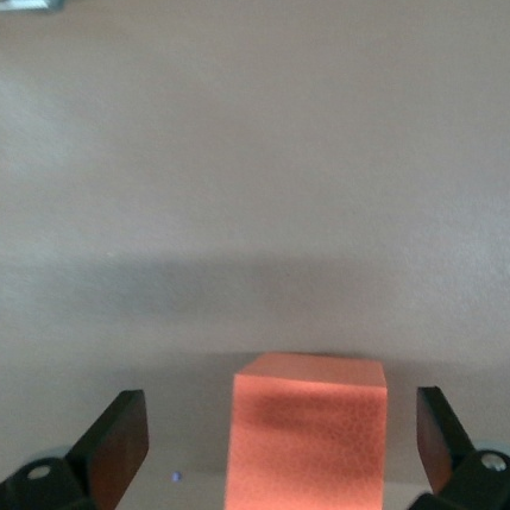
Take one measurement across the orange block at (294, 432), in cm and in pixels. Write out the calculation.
True size ≈ 5.8 cm
Edges: (231, 430), (384, 436)
Apparent size = √((384 − 231)² + (436 − 430)²) = 153 px
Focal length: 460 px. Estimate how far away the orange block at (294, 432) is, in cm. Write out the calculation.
Distance from the camera = focal length × true size / apparent size = 460 × 5.8 / 153 = 17.4 cm
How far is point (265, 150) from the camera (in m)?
0.251
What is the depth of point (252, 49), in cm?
25.8
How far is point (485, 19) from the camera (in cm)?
24.6
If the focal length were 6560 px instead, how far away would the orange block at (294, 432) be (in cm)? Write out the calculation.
Distance from the camera = focal length × true size / apparent size = 6560 × 5.8 / 153 = 248.7 cm
